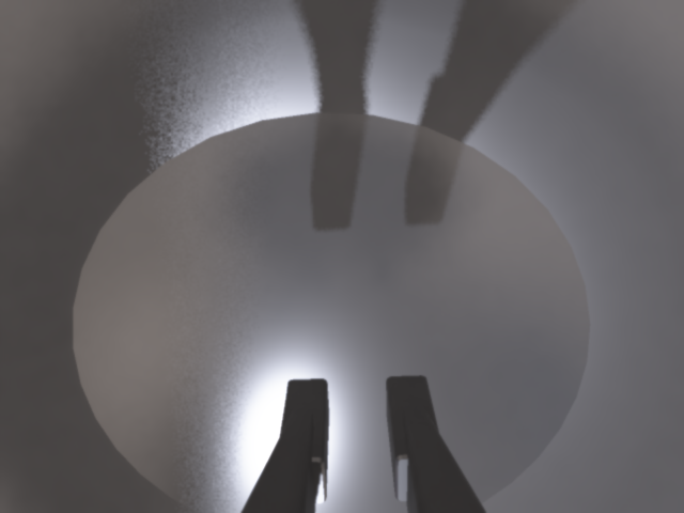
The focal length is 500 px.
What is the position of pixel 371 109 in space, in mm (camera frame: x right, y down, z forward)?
(7, -33, 113)

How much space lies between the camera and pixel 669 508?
0.15 m

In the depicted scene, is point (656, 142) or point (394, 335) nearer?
point (656, 142)

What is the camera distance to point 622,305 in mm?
132

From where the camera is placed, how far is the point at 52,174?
11.4 centimetres

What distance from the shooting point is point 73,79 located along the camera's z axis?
103 millimetres

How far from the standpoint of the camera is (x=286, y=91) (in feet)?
0.36

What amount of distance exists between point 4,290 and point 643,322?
16.5 centimetres

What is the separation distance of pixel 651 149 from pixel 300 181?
3.10 inches

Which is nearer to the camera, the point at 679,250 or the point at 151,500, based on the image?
the point at 679,250

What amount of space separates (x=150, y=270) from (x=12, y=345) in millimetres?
43

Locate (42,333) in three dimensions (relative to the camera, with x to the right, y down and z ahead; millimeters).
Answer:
(-80, 21, 134)

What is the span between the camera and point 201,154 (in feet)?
0.38

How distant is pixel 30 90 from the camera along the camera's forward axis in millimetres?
102

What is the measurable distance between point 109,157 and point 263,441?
0.09 meters

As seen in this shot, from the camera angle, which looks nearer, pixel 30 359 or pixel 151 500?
pixel 30 359

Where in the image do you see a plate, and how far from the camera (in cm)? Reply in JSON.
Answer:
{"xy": [341, 247], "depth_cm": 12.7}

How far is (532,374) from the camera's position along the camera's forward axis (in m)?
0.14
